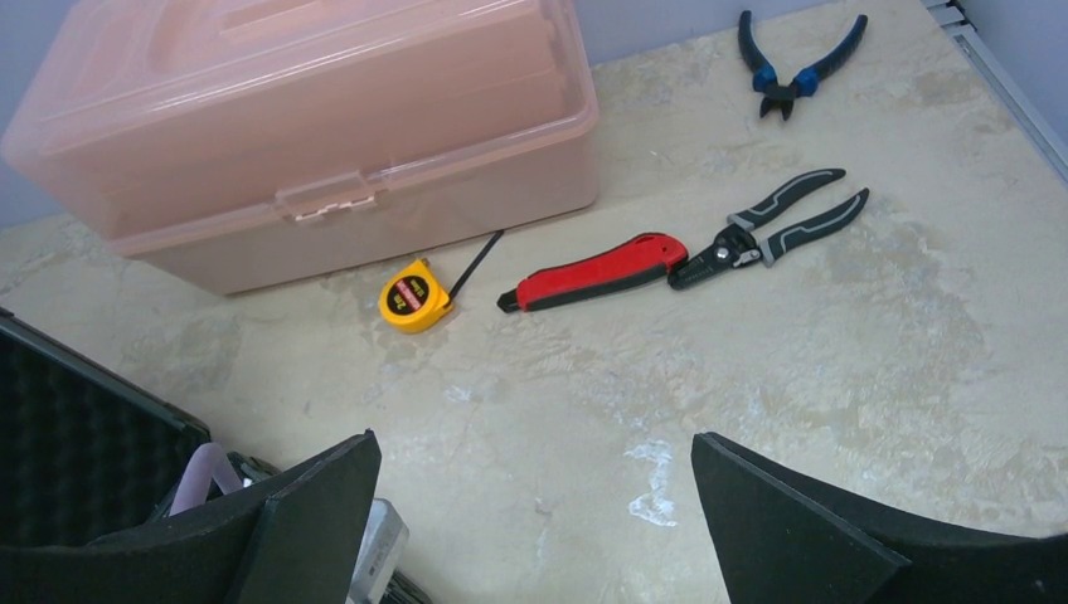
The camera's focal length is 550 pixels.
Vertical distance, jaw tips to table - 0.26 m.
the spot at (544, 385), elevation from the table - 0.00 m.
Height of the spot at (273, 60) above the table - 0.21 m.
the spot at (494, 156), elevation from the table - 0.11 m.
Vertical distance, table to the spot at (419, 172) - 0.11 m.
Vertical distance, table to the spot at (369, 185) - 0.12 m.
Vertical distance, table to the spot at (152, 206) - 0.14 m.
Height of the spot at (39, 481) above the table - 0.10 m.
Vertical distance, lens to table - 0.40 m.
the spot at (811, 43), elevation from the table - 0.00 m.
